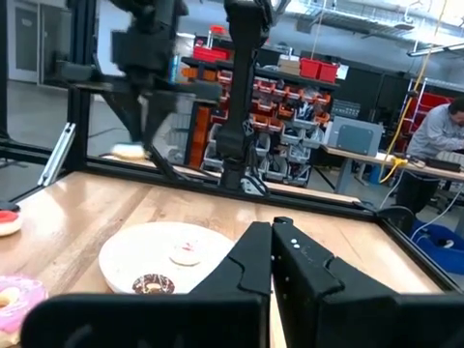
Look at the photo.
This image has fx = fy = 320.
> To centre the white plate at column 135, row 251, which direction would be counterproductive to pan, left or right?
right
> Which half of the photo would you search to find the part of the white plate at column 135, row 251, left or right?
left
